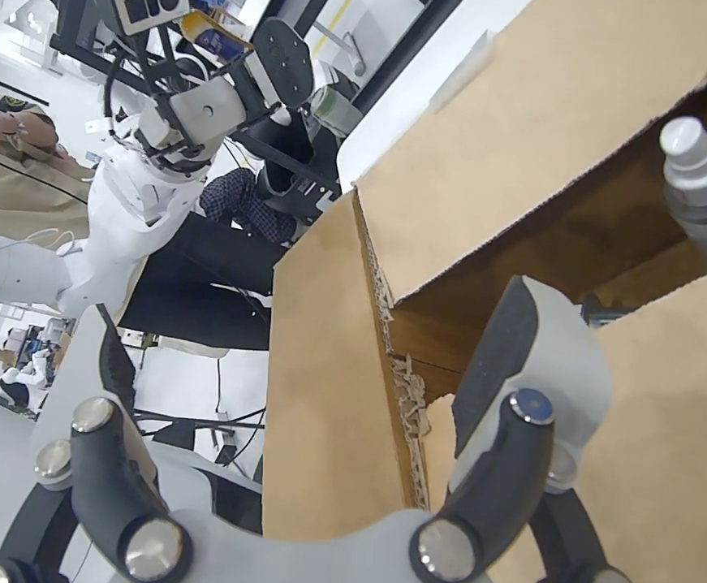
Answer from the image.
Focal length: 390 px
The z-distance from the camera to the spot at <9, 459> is 0.373 m.
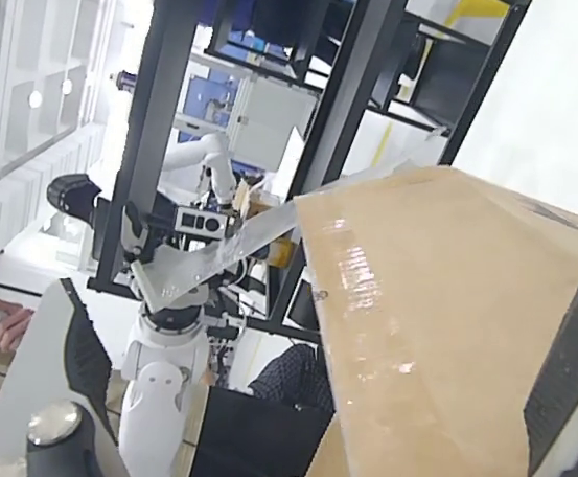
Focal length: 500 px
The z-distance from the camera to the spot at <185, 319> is 0.585 m.
